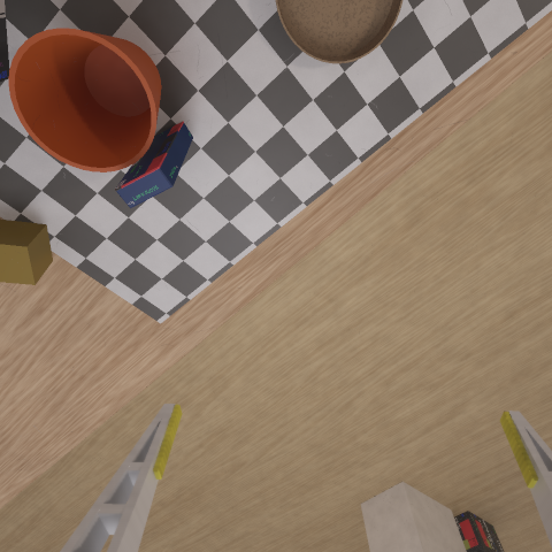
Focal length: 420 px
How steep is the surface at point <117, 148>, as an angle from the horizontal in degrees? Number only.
81
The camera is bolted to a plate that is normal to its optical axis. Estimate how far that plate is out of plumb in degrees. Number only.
55
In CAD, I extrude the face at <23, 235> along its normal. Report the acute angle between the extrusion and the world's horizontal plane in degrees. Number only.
0
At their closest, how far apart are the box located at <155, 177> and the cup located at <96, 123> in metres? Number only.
0.004
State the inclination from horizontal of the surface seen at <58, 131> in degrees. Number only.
81
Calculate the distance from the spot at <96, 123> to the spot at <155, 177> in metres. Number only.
0.092
